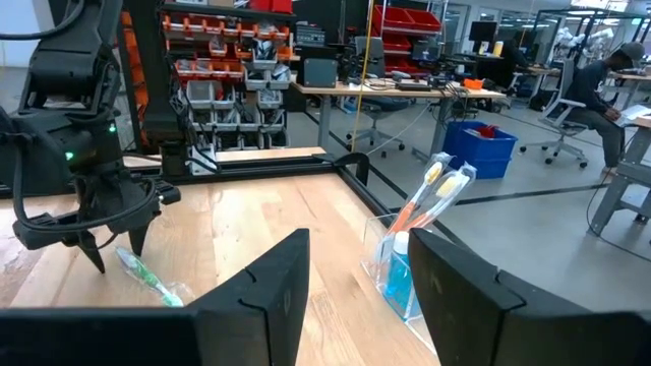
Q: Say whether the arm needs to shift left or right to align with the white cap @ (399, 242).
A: right
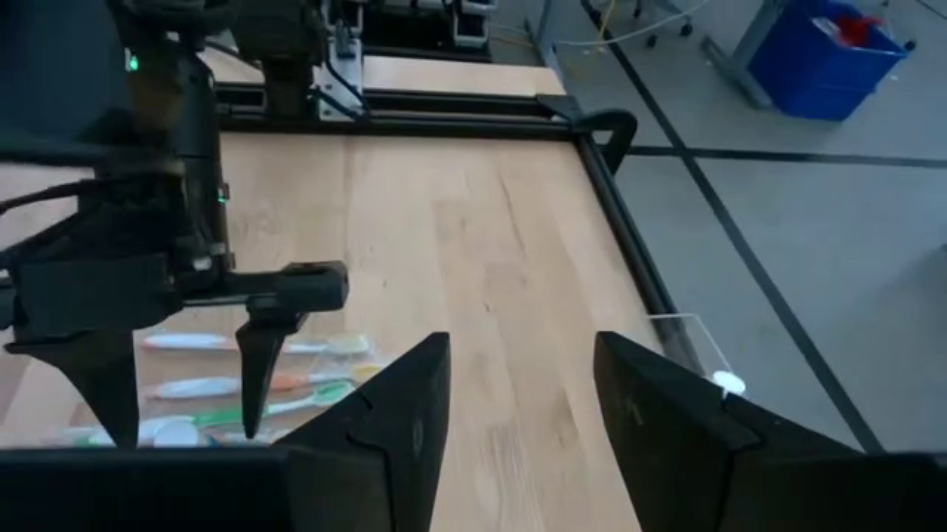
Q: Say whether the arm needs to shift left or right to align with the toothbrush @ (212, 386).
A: left
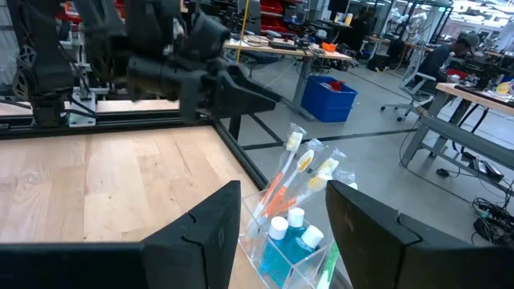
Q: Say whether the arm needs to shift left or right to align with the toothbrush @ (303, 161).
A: right
